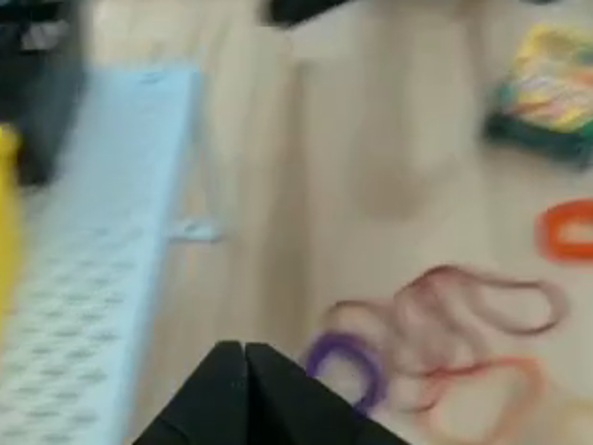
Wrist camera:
- the spot at [23, 40] distance to camera: 302 mm
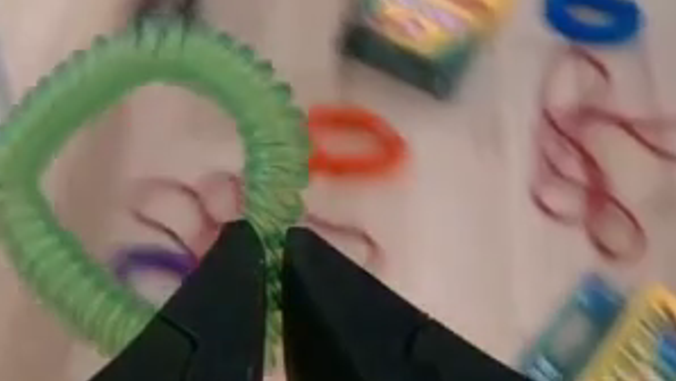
- the spot at [658, 66] distance to camera: 473 mm
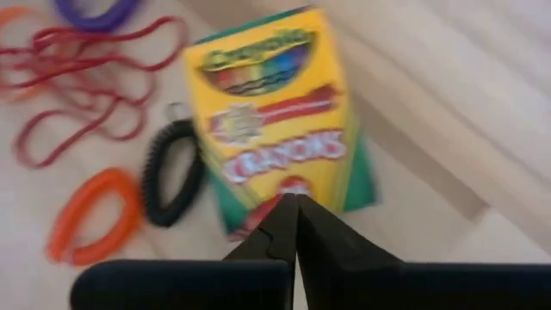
- the crayon box at pixel [280, 120] distance to camera: 125 mm
